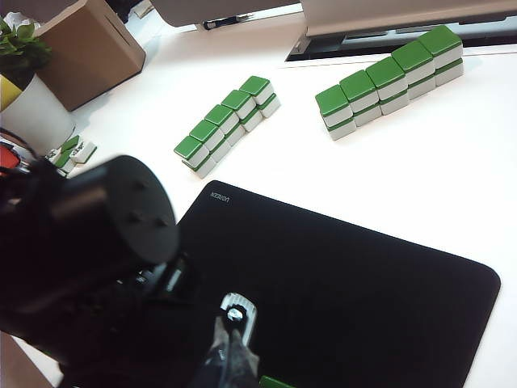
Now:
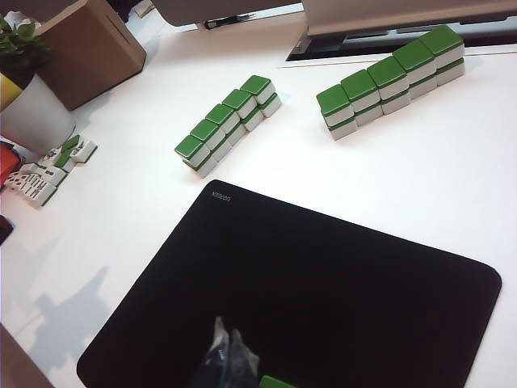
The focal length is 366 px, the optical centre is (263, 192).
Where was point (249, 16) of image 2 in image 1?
[248, 17]
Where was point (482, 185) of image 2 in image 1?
[481, 185]
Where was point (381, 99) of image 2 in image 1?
[380, 99]
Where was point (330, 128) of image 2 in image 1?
[329, 128]
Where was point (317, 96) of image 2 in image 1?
[316, 97]
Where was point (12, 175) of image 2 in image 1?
hidden
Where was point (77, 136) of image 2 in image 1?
[77, 136]
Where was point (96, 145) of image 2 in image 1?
[95, 146]
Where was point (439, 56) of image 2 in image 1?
[437, 57]
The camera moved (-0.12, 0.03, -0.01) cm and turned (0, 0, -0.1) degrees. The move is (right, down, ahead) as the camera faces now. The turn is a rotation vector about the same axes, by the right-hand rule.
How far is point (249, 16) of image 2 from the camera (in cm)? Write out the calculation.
Match in image 1: (248, 17)
Lens distortion: small
Without the rotation = (248, 17) rotated by (0, 0, 0.1) degrees = (248, 17)
Shift in x = 248 - 249 = -1 px, too small to triangulate
Depth: about 79.3 cm
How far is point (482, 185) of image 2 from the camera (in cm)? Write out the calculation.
Match in image 1: (481, 185)
Lens distortion: small
Without the rotation = (481, 185) rotated by (0, 0, 0.1) degrees = (481, 185)
Shift in x = 481 - 482 = -1 px, too small to triangulate
Depth: about 34.0 cm
